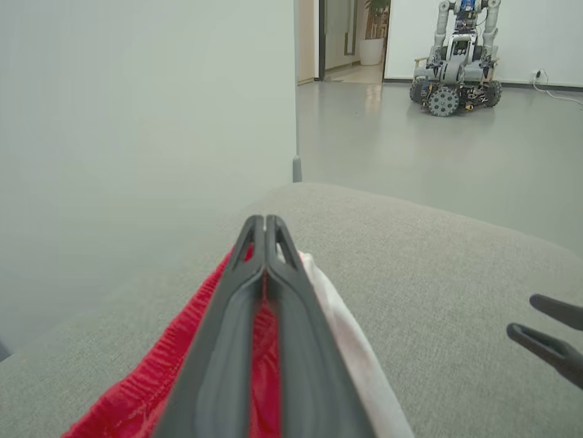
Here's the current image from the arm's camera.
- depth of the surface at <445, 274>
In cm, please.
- The depth is 37.3 centimeters.
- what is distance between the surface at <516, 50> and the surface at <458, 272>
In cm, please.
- 358.6 centimeters
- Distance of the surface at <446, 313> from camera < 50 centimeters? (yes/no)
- Yes
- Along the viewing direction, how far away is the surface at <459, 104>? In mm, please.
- That's 2650 millimeters.
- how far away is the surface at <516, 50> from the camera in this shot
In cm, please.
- 292.3 centimeters or so.
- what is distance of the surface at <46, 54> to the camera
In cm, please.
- 41.2 centimeters.
